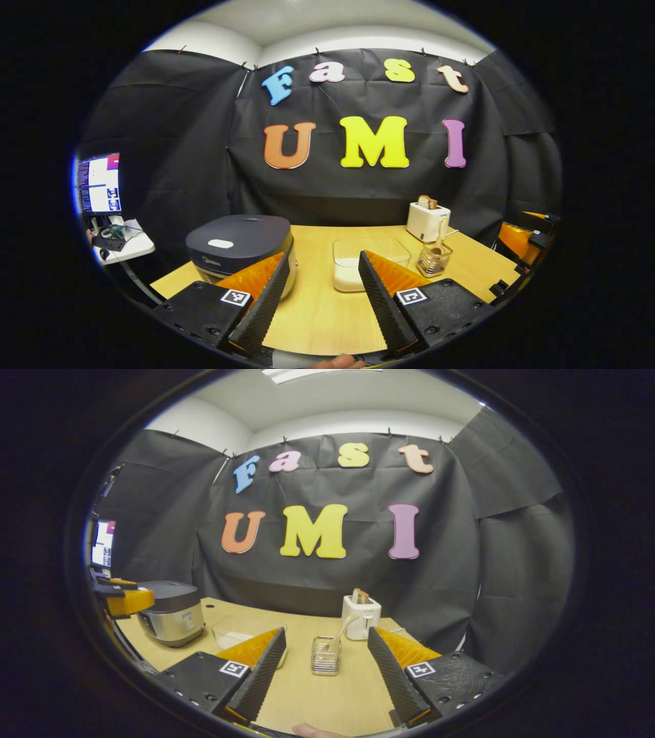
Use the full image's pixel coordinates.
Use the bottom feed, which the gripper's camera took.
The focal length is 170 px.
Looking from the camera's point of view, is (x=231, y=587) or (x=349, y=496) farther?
(x=231, y=587)

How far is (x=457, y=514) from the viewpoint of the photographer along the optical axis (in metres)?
0.650

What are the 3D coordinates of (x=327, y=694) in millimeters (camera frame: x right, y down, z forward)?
(7, 317, 276)

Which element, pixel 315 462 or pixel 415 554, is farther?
pixel 315 462

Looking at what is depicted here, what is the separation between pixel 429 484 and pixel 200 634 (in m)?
1.312

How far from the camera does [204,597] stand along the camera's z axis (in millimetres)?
982

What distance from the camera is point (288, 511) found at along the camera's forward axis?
2.978ft

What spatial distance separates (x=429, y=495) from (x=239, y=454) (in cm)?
166.6

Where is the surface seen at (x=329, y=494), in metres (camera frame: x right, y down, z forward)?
(0.027, -0.475, 0.864)

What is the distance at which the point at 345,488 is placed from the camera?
844 mm

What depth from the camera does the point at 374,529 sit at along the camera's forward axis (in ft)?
2.555

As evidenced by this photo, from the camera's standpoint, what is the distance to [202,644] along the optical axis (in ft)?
1.256

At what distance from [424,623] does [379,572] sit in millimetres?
393

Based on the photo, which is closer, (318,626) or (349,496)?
(318,626)

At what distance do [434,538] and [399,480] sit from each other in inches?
16.09

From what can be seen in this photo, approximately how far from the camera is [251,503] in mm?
992

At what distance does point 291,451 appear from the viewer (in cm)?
97.4
